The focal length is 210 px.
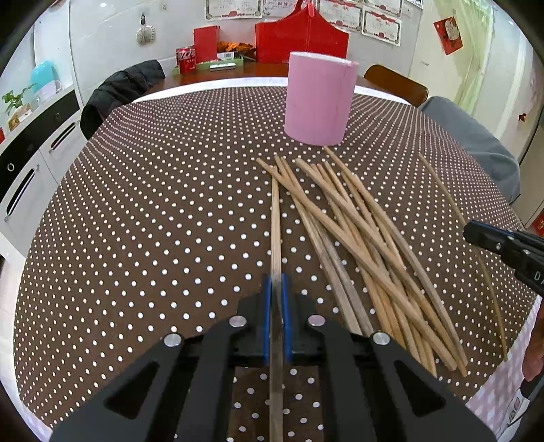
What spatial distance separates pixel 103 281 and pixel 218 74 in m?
0.66

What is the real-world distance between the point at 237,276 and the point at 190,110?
313 millimetres

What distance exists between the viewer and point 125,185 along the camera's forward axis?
185mm

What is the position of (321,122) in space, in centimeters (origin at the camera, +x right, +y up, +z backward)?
(5.5, 12.0, -21.4)

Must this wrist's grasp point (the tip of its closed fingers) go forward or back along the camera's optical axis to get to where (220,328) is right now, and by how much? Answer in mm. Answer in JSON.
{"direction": "back", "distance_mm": 61}

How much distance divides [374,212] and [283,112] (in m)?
0.22

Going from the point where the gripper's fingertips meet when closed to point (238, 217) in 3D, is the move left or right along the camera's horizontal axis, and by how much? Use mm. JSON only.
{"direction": "left", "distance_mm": 28}

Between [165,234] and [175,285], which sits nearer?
[175,285]

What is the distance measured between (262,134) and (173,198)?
141 mm

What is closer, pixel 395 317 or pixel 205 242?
pixel 395 317

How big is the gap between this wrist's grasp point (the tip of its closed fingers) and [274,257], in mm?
18

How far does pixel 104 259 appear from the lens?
13.2 cm

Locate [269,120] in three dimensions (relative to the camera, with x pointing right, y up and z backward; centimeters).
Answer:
(-0.7, 15.7, -27.8)

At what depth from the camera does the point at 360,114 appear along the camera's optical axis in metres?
0.33

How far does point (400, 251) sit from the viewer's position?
0.492 feet

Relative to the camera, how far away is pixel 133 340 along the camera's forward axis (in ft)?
0.33

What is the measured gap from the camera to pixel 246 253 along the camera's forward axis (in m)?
0.15

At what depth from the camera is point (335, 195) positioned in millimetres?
177

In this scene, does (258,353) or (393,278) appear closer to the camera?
(258,353)

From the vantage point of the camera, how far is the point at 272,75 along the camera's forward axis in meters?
0.49

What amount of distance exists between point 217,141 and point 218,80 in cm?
34.5

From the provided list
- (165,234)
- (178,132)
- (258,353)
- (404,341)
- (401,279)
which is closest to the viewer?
(258,353)

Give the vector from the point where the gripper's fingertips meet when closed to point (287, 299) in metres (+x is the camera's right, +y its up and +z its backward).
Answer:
(0.007, 0.002, 0.039)

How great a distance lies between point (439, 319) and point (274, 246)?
14.5 centimetres

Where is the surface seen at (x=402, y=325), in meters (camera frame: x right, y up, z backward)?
(0.086, -0.065, -0.110)

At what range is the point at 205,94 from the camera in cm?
36.6

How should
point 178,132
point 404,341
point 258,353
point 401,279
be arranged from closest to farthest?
point 258,353
point 404,341
point 401,279
point 178,132
